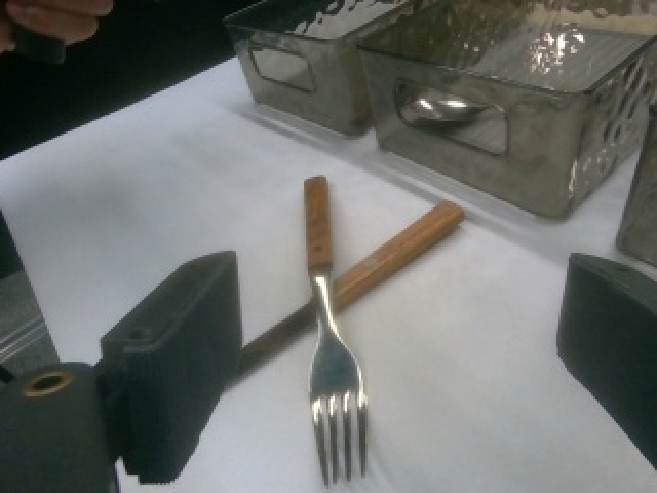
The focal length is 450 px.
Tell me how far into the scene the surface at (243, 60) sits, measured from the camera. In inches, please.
16.1

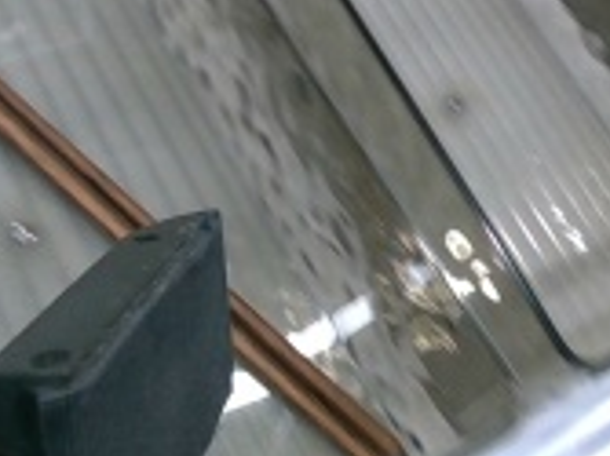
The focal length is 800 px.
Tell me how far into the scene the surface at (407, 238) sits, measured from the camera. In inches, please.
8.4

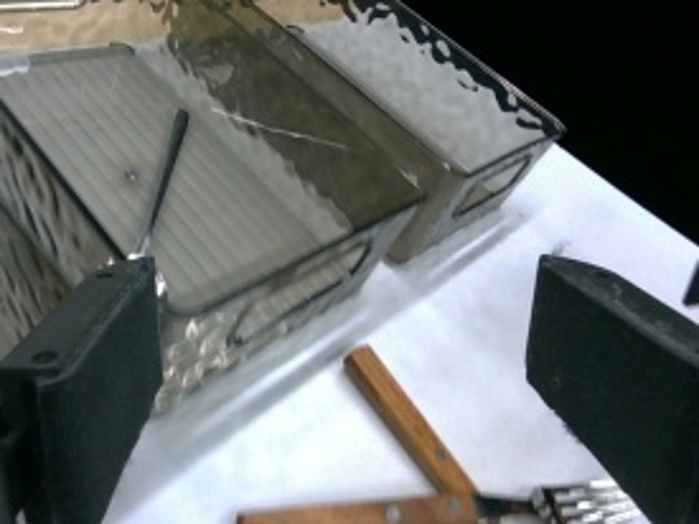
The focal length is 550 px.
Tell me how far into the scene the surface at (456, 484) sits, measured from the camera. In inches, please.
9.8

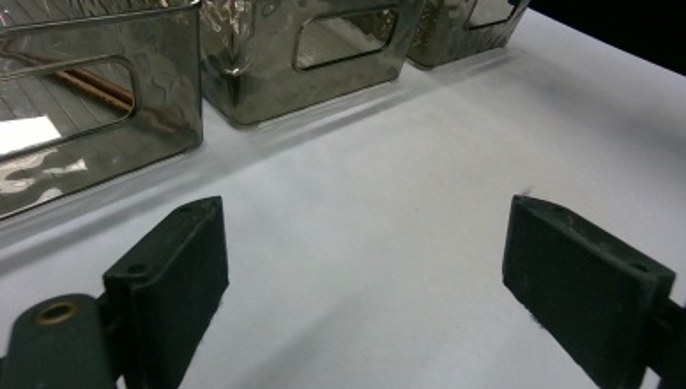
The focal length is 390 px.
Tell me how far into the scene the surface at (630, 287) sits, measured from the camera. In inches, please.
2.6

